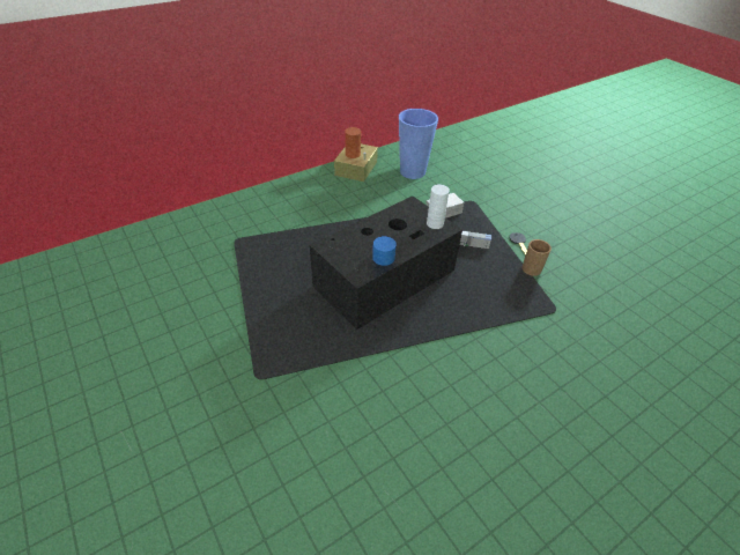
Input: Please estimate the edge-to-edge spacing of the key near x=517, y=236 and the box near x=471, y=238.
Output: About 4.2 cm
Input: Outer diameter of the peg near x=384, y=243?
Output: About 2.9 cm
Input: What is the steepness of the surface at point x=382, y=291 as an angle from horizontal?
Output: About 90 deg
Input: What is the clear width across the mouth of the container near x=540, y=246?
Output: About 2.8 cm
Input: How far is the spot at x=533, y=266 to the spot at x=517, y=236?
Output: About 9.3 cm
